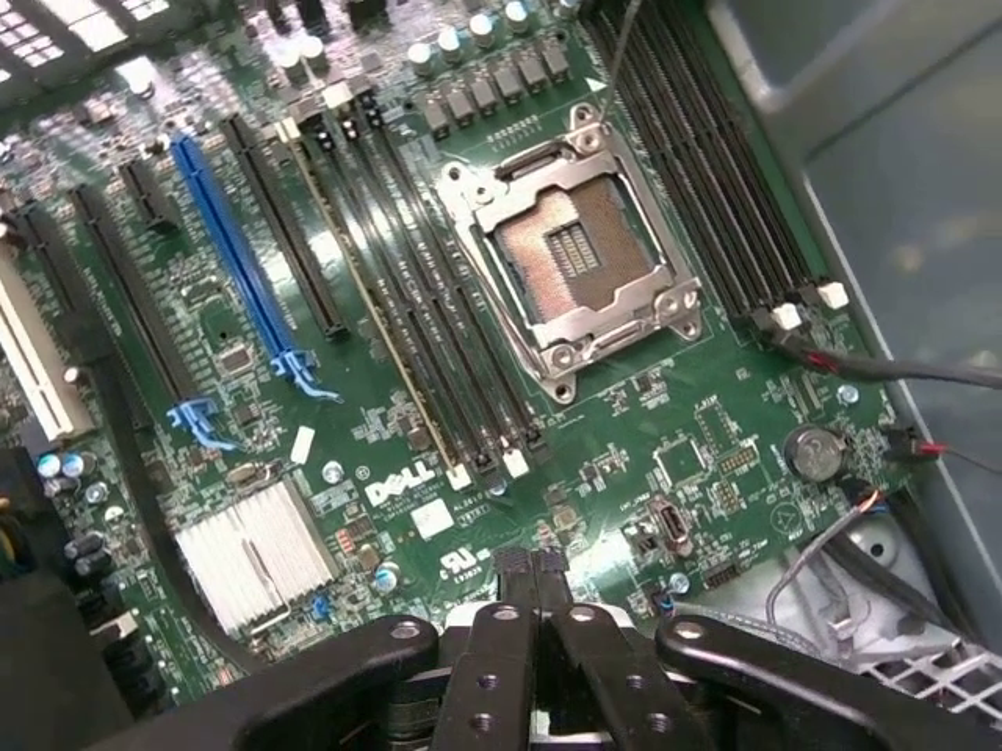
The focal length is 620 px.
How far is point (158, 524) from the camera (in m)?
0.226
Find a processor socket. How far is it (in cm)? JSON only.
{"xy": [569, 243], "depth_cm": 24.0}
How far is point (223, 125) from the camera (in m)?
0.228
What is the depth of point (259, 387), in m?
0.235
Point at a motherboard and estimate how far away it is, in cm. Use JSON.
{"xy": [426, 296], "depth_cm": 23.4}
